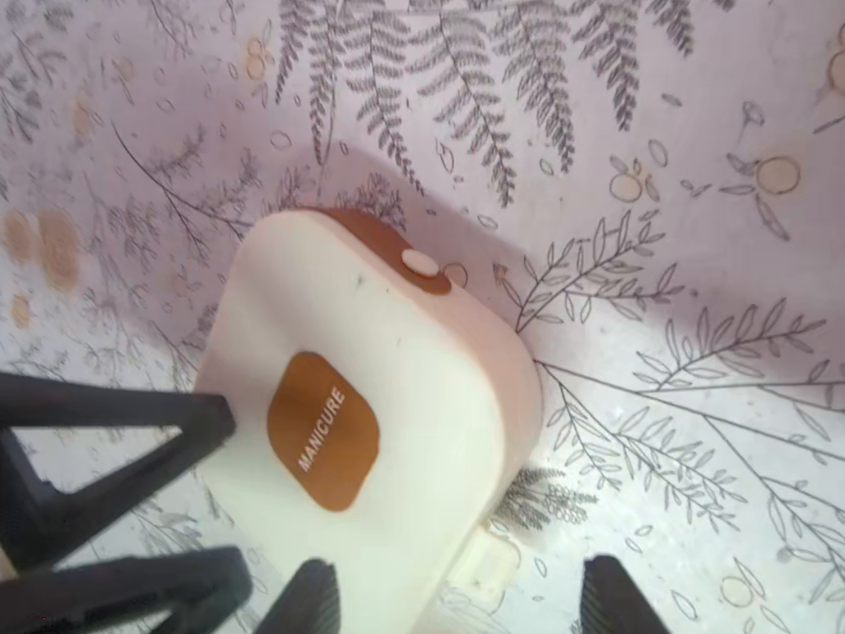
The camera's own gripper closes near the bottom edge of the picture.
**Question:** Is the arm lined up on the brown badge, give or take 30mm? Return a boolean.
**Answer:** false

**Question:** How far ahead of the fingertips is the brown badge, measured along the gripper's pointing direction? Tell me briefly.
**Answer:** 67mm from the fingertips.

